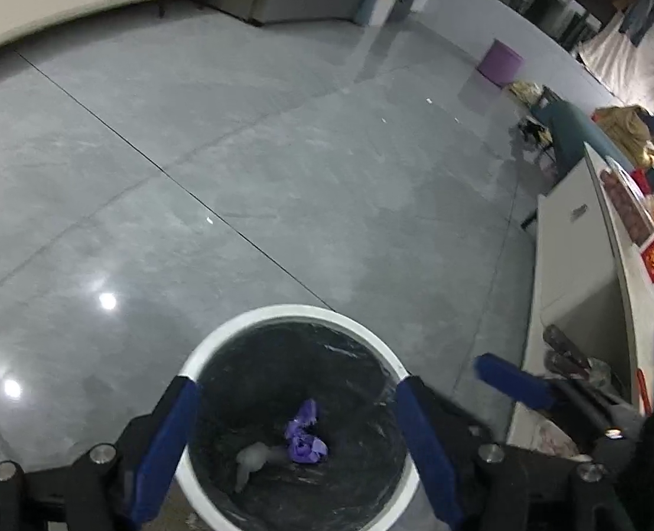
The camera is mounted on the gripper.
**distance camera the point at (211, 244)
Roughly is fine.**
Approx. 68 cm.

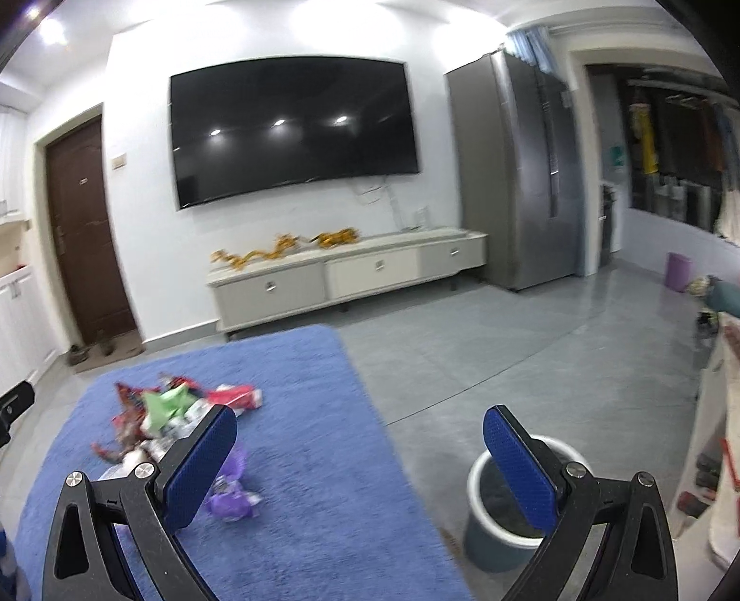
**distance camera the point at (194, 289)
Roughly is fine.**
Approx. 156 cm.

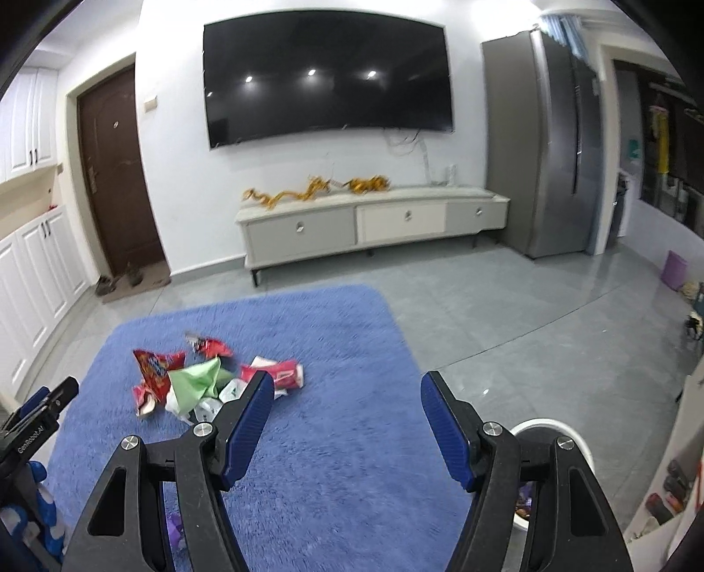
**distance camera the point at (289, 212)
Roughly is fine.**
Approx. 132 cm.

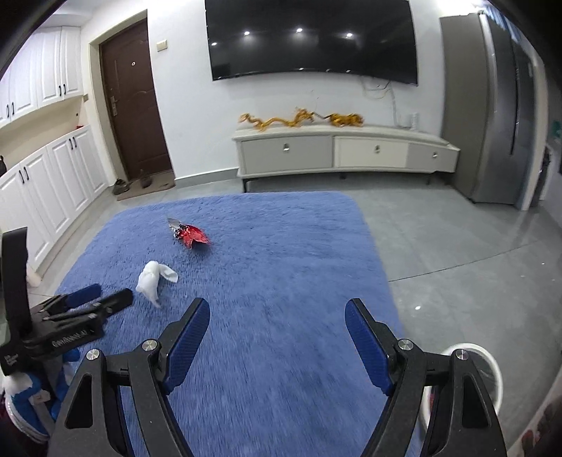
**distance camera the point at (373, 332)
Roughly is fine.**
Approx. 8 cm.

